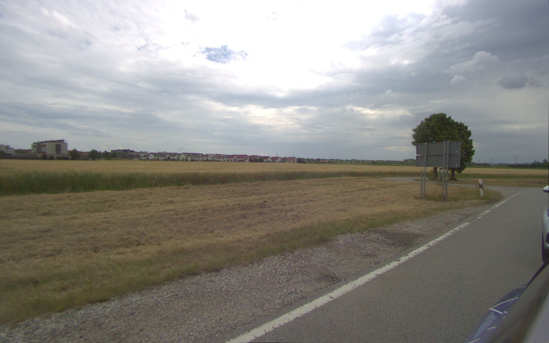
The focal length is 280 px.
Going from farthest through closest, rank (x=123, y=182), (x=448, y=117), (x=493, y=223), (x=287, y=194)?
(x=448, y=117), (x=123, y=182), (x=287, y=194), (x=493, y=223)

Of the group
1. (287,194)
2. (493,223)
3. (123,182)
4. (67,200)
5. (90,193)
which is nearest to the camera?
(493,223)

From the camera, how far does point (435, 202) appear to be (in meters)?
12.6

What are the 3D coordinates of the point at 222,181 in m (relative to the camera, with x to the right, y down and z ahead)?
(-3.82, 1.03, 22.22)

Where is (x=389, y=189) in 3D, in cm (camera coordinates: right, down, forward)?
(792, 139, 1893)

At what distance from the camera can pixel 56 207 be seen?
979 centimetres

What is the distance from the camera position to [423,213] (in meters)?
9.20

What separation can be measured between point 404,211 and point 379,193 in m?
7.19

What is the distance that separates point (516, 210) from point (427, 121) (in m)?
28.4

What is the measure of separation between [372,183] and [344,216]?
16492mm

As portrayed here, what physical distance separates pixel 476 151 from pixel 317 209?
39094 mm

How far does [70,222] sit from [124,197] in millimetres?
5272

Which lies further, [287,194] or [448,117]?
[448,117]

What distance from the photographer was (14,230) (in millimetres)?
6122

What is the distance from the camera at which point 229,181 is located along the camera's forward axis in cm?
2176

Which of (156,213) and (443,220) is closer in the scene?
(443,220)

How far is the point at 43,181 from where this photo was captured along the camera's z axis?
14.0 m

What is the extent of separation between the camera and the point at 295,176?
2966cm

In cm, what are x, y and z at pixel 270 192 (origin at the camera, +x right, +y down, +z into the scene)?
(1, 132, 1619)

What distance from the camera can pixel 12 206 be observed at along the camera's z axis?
31.5ft

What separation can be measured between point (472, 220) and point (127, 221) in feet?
31.9

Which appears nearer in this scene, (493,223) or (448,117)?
(493,223)

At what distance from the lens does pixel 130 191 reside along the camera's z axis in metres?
13.9
